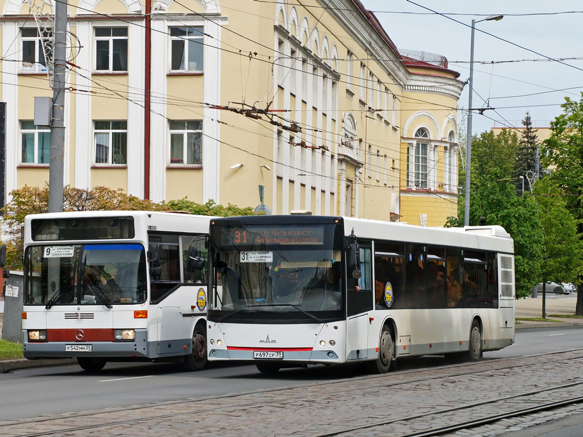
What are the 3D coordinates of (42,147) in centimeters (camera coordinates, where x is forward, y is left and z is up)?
(3632, 945, 269)

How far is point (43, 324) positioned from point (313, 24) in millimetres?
27801

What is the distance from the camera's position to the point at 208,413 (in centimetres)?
1060

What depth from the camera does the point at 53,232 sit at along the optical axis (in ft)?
53.6

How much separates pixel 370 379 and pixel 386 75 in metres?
44.7

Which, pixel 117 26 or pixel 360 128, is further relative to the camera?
pixel 360 128

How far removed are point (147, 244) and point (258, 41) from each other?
64.4 feet

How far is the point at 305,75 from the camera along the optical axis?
4044 cm

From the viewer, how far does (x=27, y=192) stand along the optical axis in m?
29.8

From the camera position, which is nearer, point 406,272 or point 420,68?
point 406,272

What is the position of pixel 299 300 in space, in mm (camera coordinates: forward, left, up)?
(15023, -129, -1282)

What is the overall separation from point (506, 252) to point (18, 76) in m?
21.4

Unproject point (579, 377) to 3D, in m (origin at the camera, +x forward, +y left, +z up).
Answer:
(15.66, -4.72, -2.61)

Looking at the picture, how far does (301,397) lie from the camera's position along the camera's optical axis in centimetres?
1219

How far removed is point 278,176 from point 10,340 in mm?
17996

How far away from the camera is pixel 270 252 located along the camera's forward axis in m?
15.2

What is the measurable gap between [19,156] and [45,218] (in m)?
20.8

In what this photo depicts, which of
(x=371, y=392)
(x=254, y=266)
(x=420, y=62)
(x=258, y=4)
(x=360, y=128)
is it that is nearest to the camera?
(x=371, y=392)

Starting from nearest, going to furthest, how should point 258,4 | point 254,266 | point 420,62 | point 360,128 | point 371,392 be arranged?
1. point 371,392
2. point 254,266
3. point 258,4
4. point 360,128
5. point 420,62

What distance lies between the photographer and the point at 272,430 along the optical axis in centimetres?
938

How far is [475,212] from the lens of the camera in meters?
40.6

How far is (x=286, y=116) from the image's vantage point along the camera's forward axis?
37750 millimetres

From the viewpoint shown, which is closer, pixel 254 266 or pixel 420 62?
pixel 254 266
